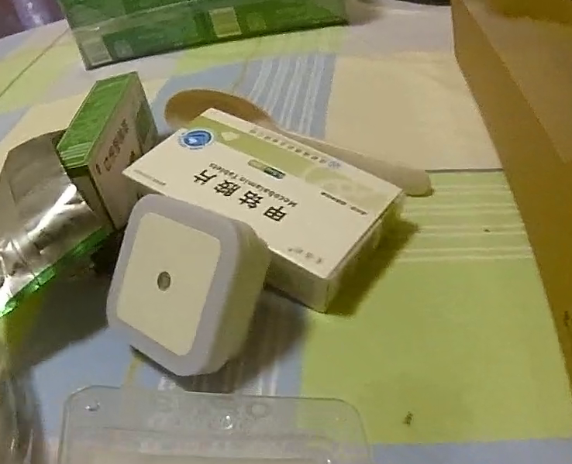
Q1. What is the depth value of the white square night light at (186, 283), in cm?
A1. I'd estimate 22.0 centimeters.

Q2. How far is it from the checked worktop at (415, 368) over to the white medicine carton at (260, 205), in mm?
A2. That's roughly 101 millimeters.

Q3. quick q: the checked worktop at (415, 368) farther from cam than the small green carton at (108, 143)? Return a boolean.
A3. False

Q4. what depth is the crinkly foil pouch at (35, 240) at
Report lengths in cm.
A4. Approximately 24.6 centimeters.

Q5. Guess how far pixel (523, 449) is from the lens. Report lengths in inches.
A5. About 7.5 inches.

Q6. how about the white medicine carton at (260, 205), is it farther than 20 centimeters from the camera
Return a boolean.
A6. True

